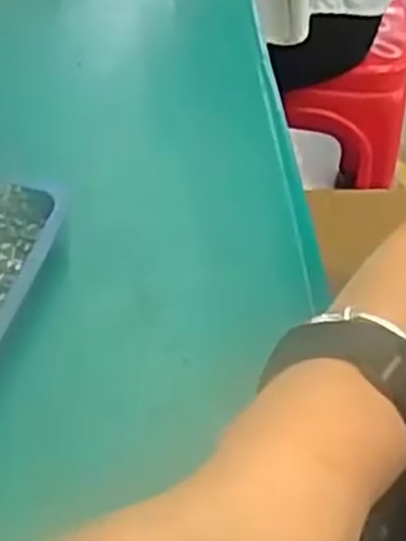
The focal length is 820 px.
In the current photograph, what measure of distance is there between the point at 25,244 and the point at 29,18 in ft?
0.90

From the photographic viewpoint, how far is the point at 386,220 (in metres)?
1.14

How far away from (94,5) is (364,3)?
0.54m

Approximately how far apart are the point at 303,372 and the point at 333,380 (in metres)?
0.01

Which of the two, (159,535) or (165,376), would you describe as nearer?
(159,535)

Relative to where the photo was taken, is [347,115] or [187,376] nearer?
[187,376]

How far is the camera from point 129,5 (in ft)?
1.98

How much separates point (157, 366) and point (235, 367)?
0.03 meters

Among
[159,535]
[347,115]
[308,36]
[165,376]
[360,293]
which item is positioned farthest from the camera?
[347,115]

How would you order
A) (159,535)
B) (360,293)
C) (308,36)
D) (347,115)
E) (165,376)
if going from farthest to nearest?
(347,115) > (308,36) > (165,376) > (360,293) > (159,535)

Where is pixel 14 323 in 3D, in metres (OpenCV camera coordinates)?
(-0.083, 0.024, 0.357)

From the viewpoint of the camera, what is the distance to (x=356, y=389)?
0.26 meters

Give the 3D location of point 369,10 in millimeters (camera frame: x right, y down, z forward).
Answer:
(212, -333, 1058)

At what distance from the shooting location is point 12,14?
1.920 feet

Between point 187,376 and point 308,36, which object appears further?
point 308,36

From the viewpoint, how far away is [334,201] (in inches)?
44.12

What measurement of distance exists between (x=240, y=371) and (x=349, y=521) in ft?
0.46

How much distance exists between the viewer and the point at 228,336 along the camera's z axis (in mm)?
378

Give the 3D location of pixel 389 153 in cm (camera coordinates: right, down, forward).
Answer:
(28.3, -17.8, 127.1)

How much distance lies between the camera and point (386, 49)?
1197mm

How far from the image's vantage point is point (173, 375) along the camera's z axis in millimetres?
362

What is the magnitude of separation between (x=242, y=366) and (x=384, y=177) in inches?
39.39

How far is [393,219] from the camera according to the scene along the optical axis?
44.93 inches
